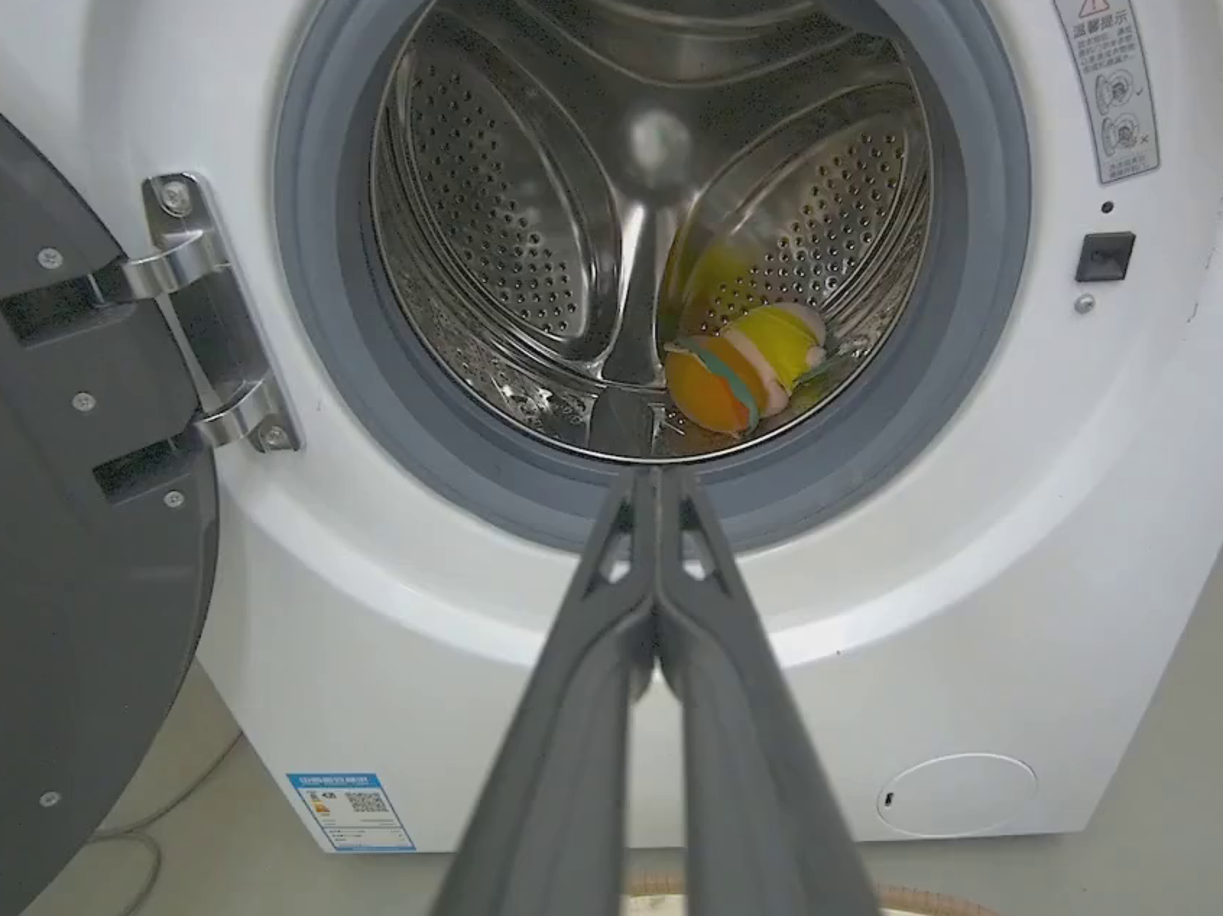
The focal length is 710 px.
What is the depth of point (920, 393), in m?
0.357
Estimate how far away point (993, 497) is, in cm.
39.1
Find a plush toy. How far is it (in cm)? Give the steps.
Location: (737, 369)
Edges: (674, 401), (825, 342)
Apparent size = √((825 − 674)² + (401 − 342)²) = 162 px
Actual size ≈ 15.7 cm
Depth = focal length × actual size ÷ apparent size = 710 × 15.7 ÷ 162 = 68.8 cm
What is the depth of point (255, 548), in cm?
39.5
